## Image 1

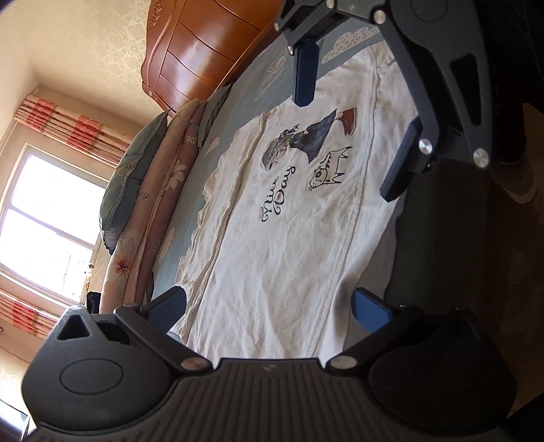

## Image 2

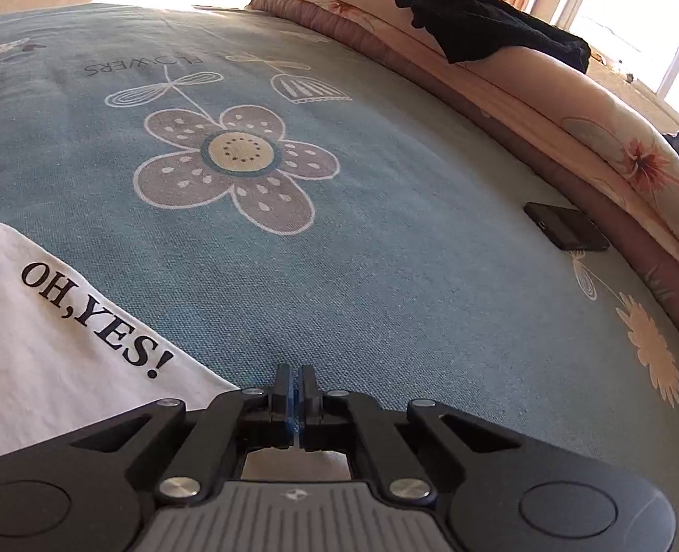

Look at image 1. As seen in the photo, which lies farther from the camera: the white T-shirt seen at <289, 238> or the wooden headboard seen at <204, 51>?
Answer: the wooden headboard
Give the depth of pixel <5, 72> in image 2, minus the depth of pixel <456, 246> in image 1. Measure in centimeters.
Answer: 15.0 centimetres
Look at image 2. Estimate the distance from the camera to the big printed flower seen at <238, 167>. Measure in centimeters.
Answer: 26.4 centimetres
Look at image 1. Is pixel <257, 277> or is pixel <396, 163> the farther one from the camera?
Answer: pixel <257, 277>
